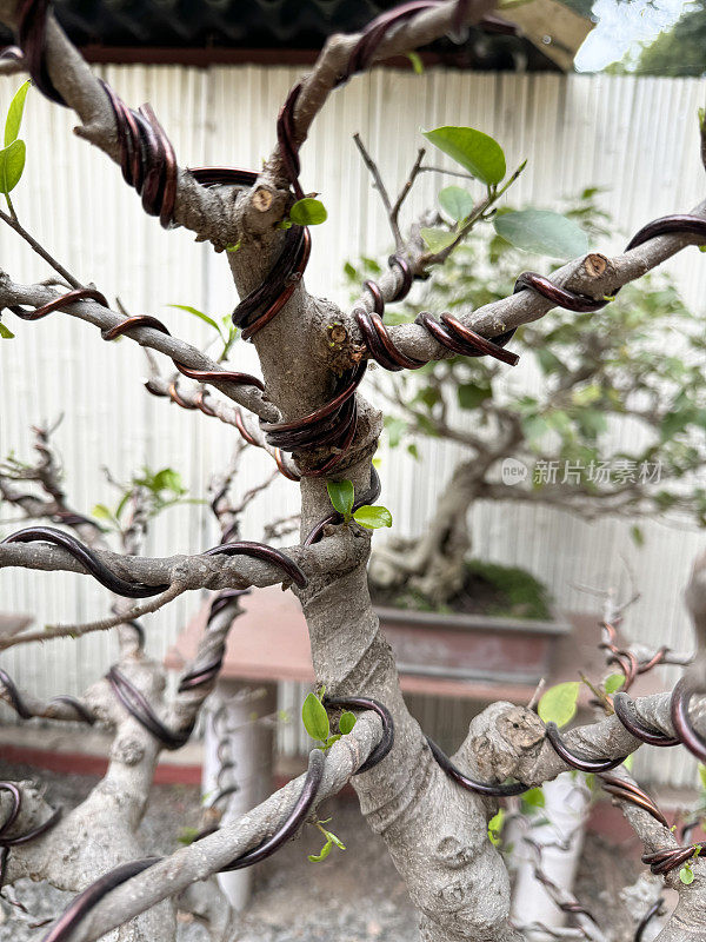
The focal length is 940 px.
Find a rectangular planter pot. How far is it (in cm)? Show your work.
Pixel: (472, 644)
Opposite edges: (385, 635), (552, 651)
Size in the image = √((552 − 385)² + (651 − 635)²) = 168 px
Physical size ≈ 37.8 cm
Depth = focal length × physical size / size in the image = 940 × 37.8 / 168 = 211.5 cm
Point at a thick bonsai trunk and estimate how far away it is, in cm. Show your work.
Pixel: (434, 545)
Opposite edges: (403, 590), (481, 472)
Size in the image = √((481 − 403)² + (590 − 472)²) = 141 px
Physical size ≈ 34.9 cm
Depth = focal length × physical size / size in the image = 940 × 34.9 / 141 = 232.7 cm
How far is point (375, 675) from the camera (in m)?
0.99
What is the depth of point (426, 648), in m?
2.15
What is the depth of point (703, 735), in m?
0.76
